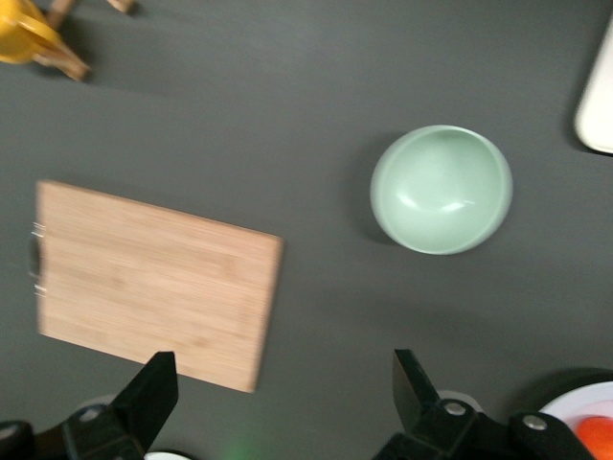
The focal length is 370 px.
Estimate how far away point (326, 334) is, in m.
0.504
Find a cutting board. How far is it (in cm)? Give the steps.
Pixel: (153, 274)
Edges: (38, 258), (269, 316)
Apparent size = sqrt((269 - 38)^2 + (316 - 258)^2) = 238 px
Physical size: about 34.7 cm
Distance = focal length * physical size / apparent size = 370 * 34.7 / 238 = 53.9 cm
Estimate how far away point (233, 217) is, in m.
0.479
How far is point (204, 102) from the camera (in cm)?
44.8
